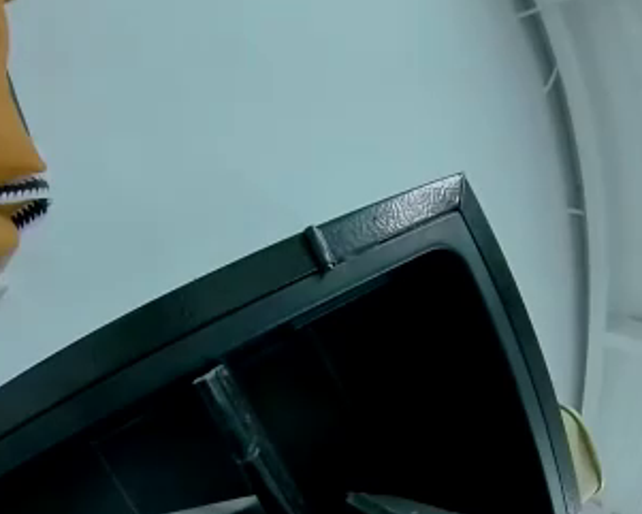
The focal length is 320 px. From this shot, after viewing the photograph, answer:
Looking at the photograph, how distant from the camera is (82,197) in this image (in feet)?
2.200

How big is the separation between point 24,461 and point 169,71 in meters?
0.900

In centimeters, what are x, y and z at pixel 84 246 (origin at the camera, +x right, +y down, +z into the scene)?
(-55.5, -5.1, 67.2)

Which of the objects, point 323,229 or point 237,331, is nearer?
point 237,331

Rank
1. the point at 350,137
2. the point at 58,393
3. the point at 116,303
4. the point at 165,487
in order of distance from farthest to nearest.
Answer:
the point at 350,137
the point at 116,303
the point at 165,487
the point at 58,393

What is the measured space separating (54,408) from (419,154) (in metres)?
1.140

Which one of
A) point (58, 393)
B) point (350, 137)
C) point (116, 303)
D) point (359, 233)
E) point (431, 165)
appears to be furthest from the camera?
point (431, 165)

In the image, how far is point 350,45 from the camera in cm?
96.2

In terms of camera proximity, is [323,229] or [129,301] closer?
[323,229]

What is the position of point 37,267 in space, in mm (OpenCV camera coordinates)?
(-667, -12, 623)

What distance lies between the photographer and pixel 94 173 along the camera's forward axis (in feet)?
2.237

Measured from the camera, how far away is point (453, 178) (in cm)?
18.5

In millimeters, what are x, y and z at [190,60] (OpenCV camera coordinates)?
(-320, -515, 769)

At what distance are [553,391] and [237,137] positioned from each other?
844 millimetres

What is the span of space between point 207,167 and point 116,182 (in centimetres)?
22.3

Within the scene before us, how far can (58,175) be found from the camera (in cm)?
64.5

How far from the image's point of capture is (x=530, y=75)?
1.378 meters

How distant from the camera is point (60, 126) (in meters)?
0.643

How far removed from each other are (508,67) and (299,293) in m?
1.690

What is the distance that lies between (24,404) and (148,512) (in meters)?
0.356

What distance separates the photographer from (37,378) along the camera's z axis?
0.319 feet

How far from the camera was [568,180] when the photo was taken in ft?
4.949
